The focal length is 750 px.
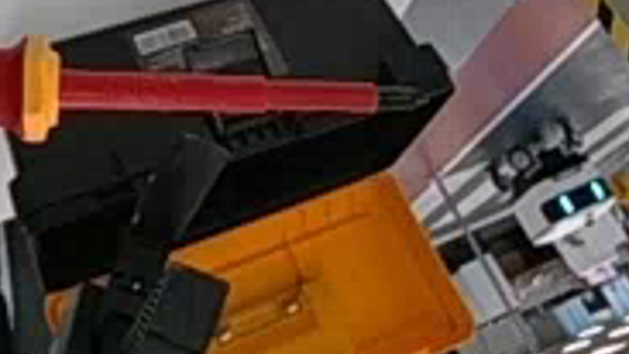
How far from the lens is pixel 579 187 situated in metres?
5.62

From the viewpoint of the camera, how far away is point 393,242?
77.2 cm

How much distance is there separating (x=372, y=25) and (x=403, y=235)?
24.0 centimetres

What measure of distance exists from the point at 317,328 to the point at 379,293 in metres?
0.07

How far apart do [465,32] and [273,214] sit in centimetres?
262.0

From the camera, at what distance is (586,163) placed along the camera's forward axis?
5.70m

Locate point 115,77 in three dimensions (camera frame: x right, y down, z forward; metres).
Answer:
(-0.050, -0.025, 0.182)

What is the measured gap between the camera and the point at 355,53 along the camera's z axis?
0.60 metres

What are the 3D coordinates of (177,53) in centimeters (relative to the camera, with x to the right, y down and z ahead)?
(-10.7, -9.6, 56.4)

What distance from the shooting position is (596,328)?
353.61 inches

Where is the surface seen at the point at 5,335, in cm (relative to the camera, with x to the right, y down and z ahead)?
(-83.1, 42.9, 196.3)

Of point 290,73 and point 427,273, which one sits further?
point 427,273

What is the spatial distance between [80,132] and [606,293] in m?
9.23

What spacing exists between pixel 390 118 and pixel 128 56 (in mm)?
263

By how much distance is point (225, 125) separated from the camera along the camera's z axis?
545mm

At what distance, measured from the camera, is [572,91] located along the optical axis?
15.671 ft

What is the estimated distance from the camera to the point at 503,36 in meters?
3.57

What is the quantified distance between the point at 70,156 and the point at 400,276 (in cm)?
36.8

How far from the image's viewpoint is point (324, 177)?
73.5 centimetres
